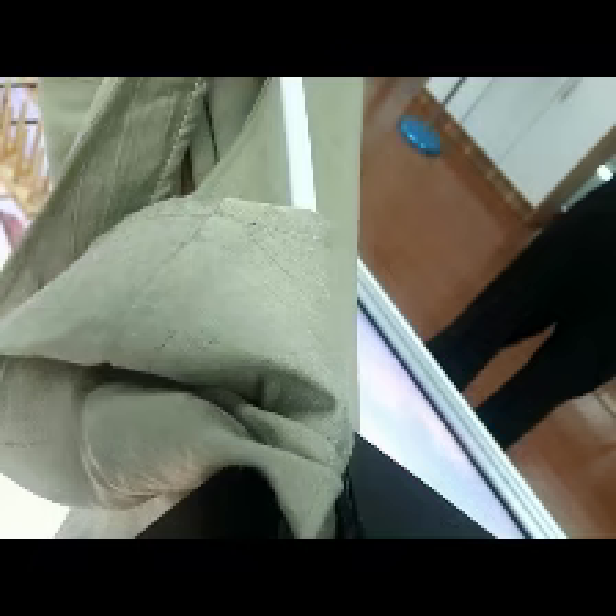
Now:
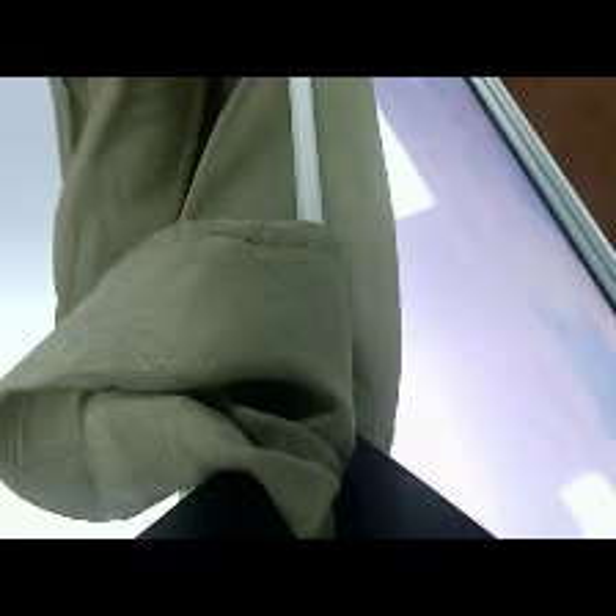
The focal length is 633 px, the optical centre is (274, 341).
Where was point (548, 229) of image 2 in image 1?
[358, 324]
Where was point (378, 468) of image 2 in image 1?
on the gripper
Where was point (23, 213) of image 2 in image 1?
out of view
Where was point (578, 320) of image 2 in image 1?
[390, 406]
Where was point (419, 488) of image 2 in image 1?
on the gripper
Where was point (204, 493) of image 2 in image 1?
on the gripper
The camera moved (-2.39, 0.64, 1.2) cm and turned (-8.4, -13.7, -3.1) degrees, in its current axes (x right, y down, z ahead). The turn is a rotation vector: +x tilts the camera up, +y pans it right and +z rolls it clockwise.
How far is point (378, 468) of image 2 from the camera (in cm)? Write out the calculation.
Match in image 1: it moves with the camera, so can't triangulate
Depth ≈ 13.2 cm
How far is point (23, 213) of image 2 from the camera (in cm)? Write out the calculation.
Match in image 1: out of view, so can't triangulate
Depth ≈ 64.5 cm
